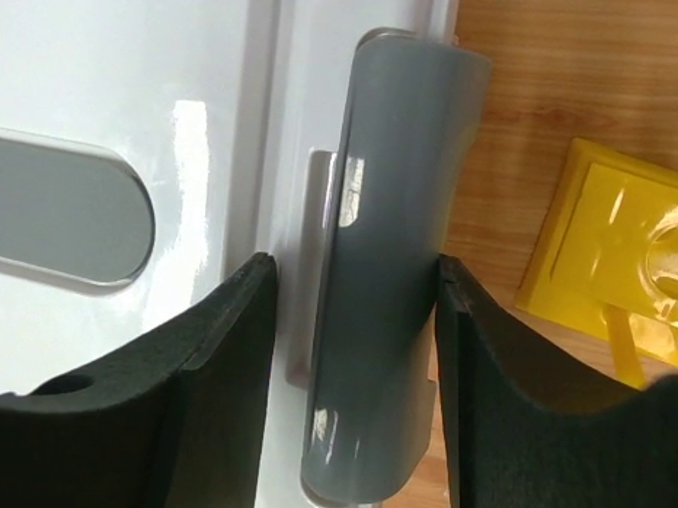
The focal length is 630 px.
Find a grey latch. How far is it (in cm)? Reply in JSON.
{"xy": [416, 79], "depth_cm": 12.5}
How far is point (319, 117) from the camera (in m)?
0.135
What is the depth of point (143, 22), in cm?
14.3
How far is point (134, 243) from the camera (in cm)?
15.2
